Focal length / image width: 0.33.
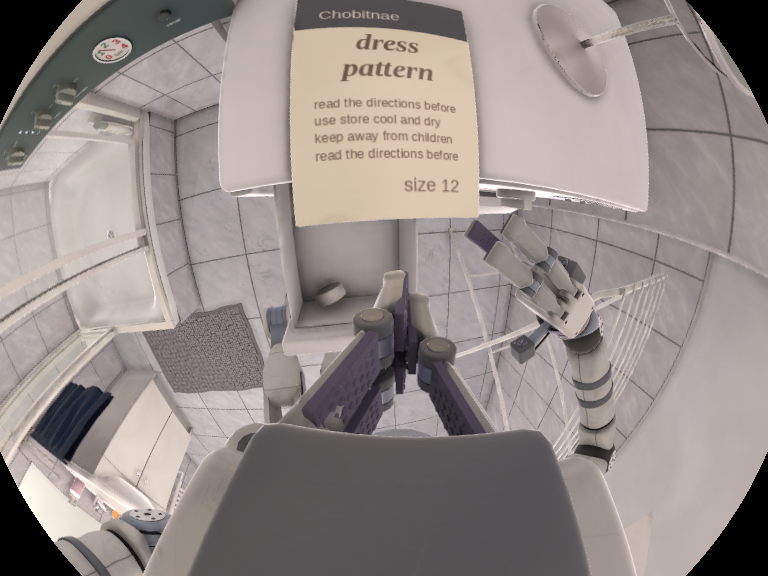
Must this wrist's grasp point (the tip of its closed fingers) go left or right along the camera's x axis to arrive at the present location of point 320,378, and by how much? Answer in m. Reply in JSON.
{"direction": "left", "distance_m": 0.029}

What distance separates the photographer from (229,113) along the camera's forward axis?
0.435 ft

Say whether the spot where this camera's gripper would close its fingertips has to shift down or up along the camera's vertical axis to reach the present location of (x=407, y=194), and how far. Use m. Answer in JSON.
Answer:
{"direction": "up", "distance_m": 0.084}

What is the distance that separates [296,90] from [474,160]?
5.58 inches

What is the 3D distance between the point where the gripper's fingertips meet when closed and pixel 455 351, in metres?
0.04

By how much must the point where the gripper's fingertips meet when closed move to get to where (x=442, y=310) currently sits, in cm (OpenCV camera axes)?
(27.8, 9.4, 109.1)

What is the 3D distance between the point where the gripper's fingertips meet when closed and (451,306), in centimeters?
114.3

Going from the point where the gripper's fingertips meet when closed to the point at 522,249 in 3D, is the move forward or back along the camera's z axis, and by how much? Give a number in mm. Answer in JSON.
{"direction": "forward", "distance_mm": 48}

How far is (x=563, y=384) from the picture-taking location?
0.88 meters

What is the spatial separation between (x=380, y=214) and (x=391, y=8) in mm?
182

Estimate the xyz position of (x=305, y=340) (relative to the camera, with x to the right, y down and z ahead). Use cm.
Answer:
(-7.7, 5.2, 23.6)

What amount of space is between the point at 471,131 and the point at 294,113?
0.430ft

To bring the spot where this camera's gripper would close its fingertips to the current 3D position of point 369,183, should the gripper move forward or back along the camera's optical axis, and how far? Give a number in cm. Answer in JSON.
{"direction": "forward", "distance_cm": 3.2}

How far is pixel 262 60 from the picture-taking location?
0.12 meters

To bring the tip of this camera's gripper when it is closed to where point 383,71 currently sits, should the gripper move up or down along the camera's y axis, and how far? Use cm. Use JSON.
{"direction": "up", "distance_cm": 17.3}

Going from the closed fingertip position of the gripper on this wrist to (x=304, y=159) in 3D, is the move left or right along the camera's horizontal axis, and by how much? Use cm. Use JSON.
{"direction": "left", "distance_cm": 6.6}

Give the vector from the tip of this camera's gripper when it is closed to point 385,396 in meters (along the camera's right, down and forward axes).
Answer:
(-0.011, 0.028, -0.033)

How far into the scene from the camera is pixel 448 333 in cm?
128.0

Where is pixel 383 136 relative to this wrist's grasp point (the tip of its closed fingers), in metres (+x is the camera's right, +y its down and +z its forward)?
(-0.012, -0.122, 0.022)

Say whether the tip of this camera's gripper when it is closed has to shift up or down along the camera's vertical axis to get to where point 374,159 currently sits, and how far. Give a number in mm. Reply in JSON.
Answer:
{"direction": "up", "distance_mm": 106}
